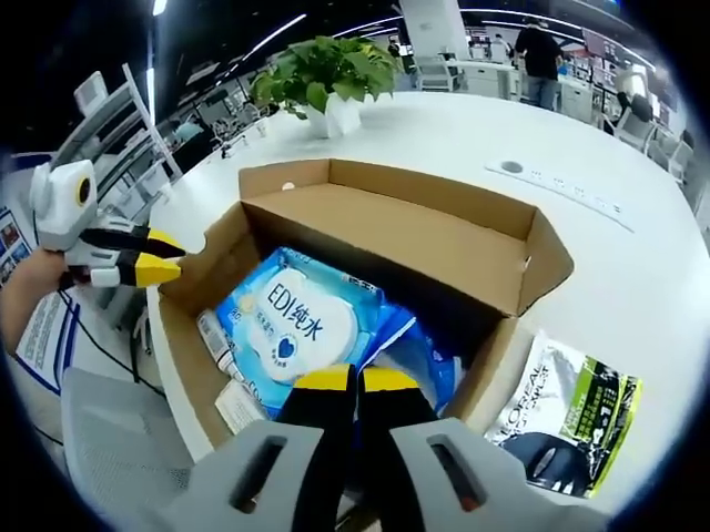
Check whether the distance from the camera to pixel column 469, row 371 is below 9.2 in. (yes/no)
Yes
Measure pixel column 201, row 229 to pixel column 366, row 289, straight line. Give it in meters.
0.486 m
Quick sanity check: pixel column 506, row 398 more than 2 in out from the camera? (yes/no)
Yes
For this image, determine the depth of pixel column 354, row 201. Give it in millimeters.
262 mm
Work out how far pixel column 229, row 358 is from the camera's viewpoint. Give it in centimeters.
18.6 cm
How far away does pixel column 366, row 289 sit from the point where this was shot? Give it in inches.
5.7 in
